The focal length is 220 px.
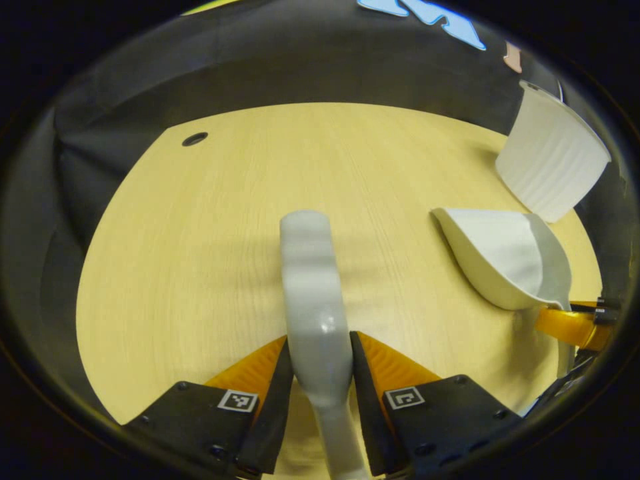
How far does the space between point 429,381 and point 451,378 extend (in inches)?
0.49

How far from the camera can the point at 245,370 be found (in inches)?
3.48

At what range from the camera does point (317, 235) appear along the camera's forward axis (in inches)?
5.71

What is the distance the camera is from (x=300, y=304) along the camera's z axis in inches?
4.66

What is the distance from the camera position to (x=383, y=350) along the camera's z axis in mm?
110

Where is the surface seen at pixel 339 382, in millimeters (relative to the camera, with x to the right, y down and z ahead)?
(11, 95, 97)

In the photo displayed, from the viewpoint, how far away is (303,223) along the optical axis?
14.9cm

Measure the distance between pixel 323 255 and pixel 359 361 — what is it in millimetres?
80

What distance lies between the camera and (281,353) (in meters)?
0.11

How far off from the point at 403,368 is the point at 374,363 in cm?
1.7

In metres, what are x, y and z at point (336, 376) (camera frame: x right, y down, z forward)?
(0.010, 0.090, 0.098)

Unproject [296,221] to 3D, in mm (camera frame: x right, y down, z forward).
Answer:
(-17, -15, 150)

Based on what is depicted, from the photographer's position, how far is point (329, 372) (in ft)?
0.33

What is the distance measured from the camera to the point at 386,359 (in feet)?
0.33

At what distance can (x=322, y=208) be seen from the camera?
0.26 meters
